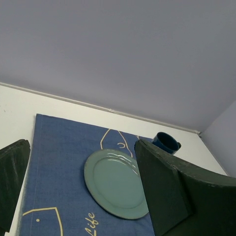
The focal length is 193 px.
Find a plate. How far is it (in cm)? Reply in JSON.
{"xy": [115, 183], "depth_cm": 54.4}
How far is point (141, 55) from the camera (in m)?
0.713
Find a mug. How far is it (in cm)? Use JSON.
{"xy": [166, 142], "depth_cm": 69.5}
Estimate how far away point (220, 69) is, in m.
0.786
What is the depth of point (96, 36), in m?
0.651
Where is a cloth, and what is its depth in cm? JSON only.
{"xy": [59, 167], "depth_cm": 51.6}
